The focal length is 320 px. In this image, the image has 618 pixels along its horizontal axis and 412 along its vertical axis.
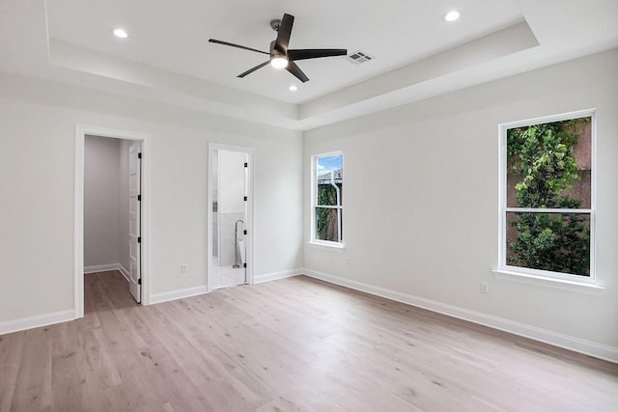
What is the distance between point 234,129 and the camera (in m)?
5.16

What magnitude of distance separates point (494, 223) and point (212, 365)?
326cm

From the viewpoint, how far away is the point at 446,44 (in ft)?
10.7

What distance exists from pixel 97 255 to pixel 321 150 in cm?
494

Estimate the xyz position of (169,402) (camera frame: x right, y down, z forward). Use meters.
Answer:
(-0.99, 1.40, 2.26)

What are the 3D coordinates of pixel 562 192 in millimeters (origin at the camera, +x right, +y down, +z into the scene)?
(2556, -136, 3203)

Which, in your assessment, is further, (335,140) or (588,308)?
(335,140)

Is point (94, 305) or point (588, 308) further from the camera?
point (94, 305)

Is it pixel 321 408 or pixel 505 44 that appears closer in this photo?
pixel 321 408

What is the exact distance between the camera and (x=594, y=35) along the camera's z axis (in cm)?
261

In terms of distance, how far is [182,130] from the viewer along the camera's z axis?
15.2 feet

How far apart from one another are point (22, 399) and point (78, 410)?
1.63ft

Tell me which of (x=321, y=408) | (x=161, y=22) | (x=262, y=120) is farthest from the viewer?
(x=262, y=120)

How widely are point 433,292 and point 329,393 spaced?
7.49ft

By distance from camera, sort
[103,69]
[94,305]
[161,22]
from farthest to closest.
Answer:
[94,305] → [103,69] → [161,22]

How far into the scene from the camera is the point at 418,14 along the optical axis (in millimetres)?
2760

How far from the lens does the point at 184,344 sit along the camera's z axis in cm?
317

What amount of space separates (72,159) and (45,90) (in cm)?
80

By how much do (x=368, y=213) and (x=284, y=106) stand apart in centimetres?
219

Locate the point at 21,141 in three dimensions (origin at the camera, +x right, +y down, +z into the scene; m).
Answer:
(-3.15, -0.71, 3.49)

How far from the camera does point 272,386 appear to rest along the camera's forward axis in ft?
8.09

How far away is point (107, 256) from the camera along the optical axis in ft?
21.3

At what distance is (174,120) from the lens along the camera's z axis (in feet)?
14.9
